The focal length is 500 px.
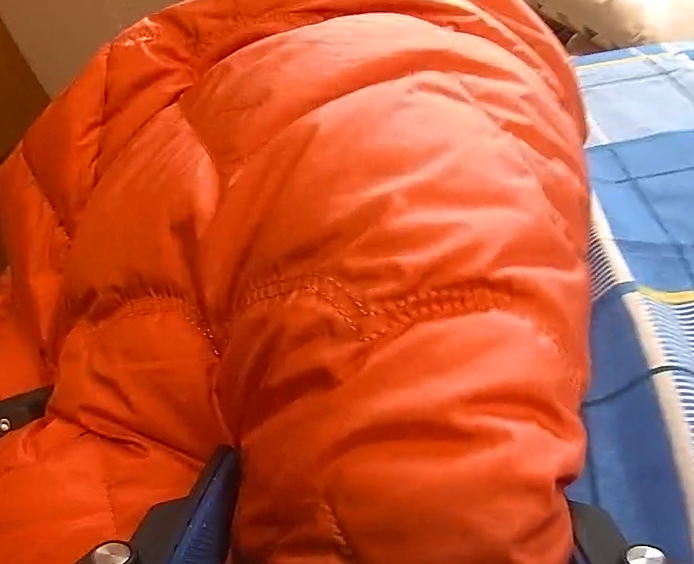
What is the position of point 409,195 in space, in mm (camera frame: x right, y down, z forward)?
(13, -18, 104)

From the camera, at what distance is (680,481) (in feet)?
0.436

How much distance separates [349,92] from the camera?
0.131m

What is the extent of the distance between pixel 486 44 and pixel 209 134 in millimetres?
101

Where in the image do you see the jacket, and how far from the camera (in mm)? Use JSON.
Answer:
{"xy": [349, 245], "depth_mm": 100}

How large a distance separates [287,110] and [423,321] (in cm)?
7.1

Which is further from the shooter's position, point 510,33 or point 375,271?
point 510,33

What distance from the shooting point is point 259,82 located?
13.9 centimetres

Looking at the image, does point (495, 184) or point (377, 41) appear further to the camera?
point (377, 41)

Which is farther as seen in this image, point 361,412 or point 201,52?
point 201,52

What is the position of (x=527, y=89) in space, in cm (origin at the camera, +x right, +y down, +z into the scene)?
(5.8, -6.5, 14.9)

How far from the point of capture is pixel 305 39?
0.149 m

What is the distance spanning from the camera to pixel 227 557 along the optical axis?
0.319ft

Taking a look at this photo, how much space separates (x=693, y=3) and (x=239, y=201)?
2.489 ft

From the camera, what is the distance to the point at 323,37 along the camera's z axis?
14.9 centimetres

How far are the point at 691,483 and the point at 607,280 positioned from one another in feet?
0.350

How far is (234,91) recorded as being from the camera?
14.1cm

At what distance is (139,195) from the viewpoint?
140mm
